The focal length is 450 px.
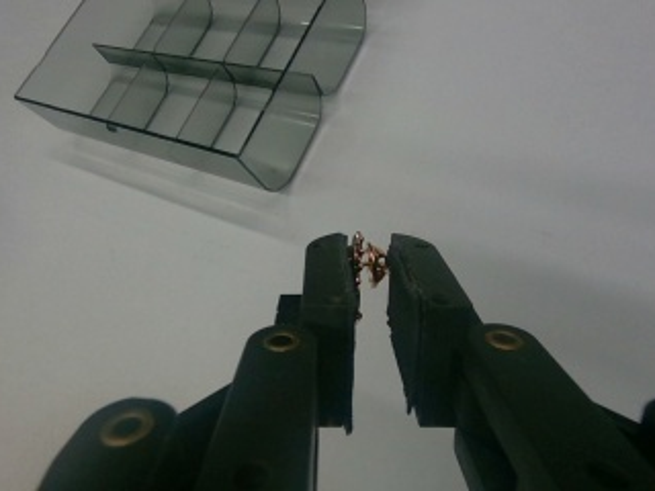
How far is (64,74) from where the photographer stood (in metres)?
0.286

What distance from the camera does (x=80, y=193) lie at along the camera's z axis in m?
0.283

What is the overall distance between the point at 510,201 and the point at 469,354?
0.444 feet

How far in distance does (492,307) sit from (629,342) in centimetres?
4.7

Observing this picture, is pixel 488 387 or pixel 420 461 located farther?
pixel 420 461

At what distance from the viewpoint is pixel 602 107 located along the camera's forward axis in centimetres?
19.0

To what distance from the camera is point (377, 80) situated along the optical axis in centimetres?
23.7

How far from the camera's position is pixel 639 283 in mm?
161

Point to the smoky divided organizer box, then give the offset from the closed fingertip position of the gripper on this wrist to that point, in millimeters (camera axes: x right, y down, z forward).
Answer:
[203, 82], offset (-87, -109, 168)

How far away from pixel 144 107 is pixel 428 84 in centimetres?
18.3

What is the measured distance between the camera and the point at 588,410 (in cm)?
5.5

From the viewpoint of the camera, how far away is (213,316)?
0.709 feet

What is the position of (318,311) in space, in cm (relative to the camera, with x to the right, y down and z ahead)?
(-0.2, 1.1, 7.6)

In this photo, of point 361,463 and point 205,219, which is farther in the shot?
point 205,219

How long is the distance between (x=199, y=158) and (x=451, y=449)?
17.0 centimetres

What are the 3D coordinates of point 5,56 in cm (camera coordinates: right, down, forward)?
(-28.2, -16.6, 38.7)

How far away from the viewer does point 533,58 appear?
21.0 cm
